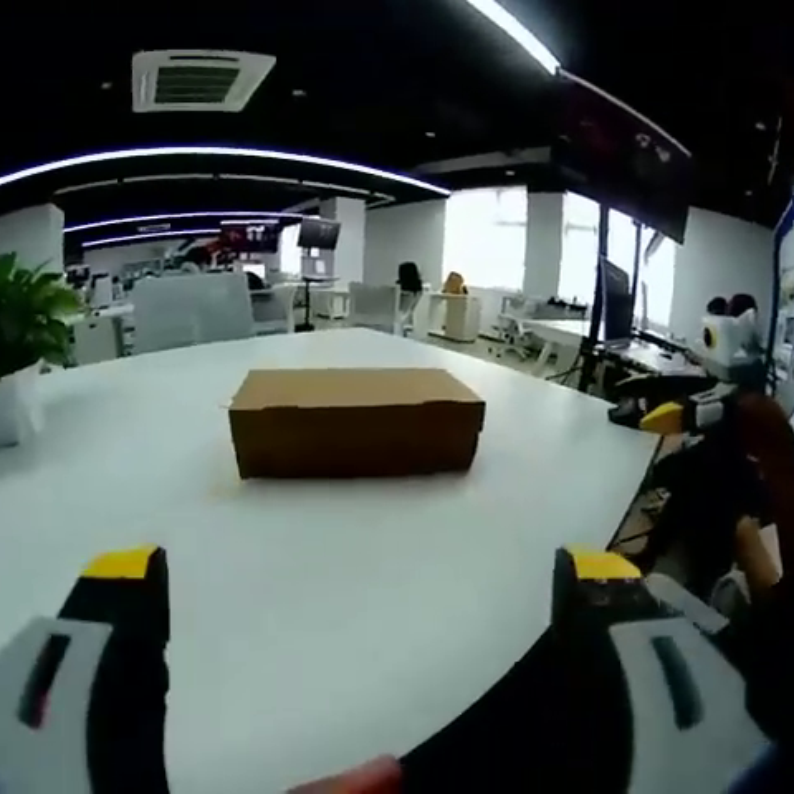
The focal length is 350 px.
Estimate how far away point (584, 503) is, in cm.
35.5
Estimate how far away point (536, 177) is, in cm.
405.3
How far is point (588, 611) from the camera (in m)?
0.062
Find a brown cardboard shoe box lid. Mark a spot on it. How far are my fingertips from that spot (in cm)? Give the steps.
Where the fingertips would meet: at (345, 537), depth ~ 12.4 cm
Brown cardboard shoe box lid: at (301, 422), depth ~ 38.6 cm
Forward = object depth - fingertip depth = 38.6 - 12.4 = 26.2 cm
Right of the fingertips ~ -5.4 cm
Down from the fingertips ~ -3.0 cm
Straight-line distance = sqrt(forward**2 + right**2 + down**2) = sqrt(26.2**2 + (-5.4)**2 + (-3.0)**2) = 26.9 cm
